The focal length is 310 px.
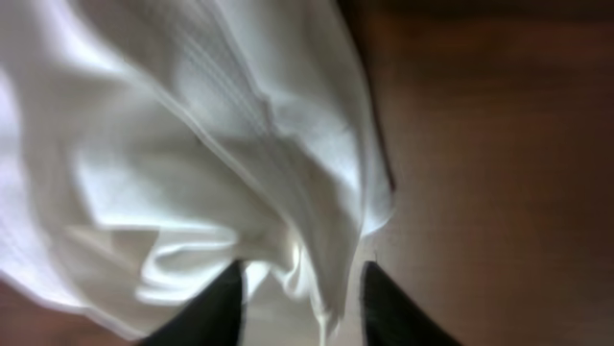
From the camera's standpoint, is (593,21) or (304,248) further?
(304,248)

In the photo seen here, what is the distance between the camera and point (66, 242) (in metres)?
0.204

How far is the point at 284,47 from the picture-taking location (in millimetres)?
137

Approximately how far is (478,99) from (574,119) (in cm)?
4.1

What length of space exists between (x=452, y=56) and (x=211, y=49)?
10.6cm

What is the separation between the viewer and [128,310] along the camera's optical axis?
0.230 meters

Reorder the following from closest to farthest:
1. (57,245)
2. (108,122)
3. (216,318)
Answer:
(216,318) → (108,122) → (57,245)

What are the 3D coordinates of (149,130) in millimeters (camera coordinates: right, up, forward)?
(-84, 22, 168)

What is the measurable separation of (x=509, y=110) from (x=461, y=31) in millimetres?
40

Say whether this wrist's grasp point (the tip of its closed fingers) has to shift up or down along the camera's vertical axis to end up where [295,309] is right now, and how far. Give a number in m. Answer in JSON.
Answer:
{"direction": "down", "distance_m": 0.057}

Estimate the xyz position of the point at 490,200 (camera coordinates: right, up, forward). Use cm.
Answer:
(9.2, -1.4, 15.3)

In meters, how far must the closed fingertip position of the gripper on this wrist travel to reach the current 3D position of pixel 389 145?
0.081

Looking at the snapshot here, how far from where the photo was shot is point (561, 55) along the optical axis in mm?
121

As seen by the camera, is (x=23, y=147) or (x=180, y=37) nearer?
(x=180, y=37)

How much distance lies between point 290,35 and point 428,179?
0.093 metres

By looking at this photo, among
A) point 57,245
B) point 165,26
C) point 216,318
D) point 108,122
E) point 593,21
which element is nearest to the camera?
point 216,318

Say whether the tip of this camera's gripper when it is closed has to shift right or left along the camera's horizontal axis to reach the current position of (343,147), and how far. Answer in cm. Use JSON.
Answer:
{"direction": "right", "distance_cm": 2.0}

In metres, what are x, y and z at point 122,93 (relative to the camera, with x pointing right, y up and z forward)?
(-0.095, 0.041, 0.161)

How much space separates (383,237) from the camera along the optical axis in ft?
0.562

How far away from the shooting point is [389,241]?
17.2cm

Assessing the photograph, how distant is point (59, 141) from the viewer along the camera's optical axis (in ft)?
0.579

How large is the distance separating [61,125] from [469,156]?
0.707 ft

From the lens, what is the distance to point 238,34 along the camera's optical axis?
0.139 meters

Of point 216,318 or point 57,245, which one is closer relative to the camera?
point 216,318

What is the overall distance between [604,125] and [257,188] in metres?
0.160

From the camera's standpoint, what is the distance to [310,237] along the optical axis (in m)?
0.175

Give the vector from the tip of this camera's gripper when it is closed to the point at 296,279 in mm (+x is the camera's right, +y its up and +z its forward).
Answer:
(-4, -31, 97)
